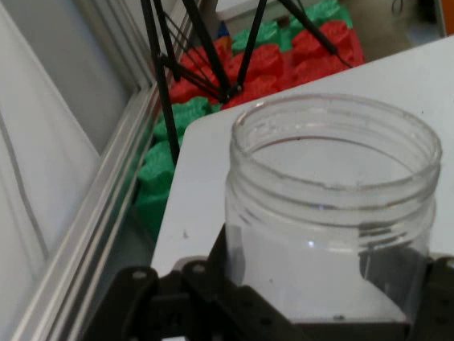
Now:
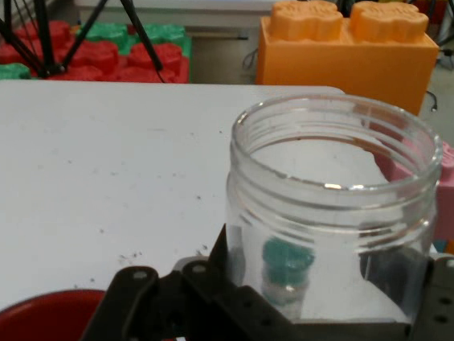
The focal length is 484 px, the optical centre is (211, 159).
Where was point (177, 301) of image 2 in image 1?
moved
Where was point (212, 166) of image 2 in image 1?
out of view
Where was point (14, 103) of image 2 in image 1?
[219, 139]
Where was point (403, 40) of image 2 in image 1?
out of view
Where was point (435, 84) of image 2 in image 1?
out of view
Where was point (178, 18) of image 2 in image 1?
out of view
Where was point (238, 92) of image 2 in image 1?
[448, 47]
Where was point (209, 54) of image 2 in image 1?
[349, 14]
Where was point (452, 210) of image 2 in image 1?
out of view
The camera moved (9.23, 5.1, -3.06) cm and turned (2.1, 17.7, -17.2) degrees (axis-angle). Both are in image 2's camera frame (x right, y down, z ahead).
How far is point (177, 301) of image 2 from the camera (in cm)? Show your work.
Match in image 1: it moved, so can't triangulate
Estimated depth ≈ 13.7 cm
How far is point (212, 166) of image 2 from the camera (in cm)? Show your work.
Match in image 1: out of view, so can't triangulate
Estimated depth ≈ 60.6 cm
